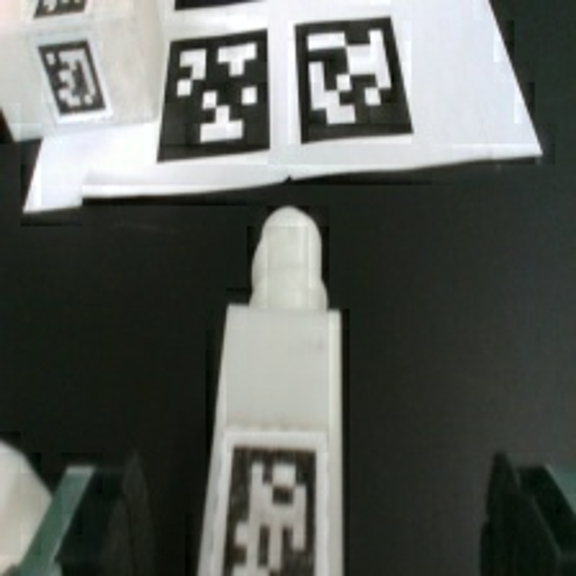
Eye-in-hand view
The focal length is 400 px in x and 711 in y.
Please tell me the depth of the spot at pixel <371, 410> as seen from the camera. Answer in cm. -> The spot at pixel <371, 410> is at a depth of 12.9 cm.
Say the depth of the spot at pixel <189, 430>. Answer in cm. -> The estimated depth of the spot at pixel <189, 430> from the camera is 12.9 cm.
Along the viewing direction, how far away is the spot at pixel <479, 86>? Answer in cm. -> The camera sees the spot at pixel <479, 86> at a depth of 18.3 cm.
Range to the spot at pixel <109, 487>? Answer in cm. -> The spot at pixel <109, 487> has a depth from the camera of 7.6 cm.
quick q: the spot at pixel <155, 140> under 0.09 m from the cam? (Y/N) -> N
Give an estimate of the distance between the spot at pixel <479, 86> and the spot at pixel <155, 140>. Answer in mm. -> Between the spot at pixel <479, 86> and the spot at pixel <155, 140>, the distance is 144 mm.
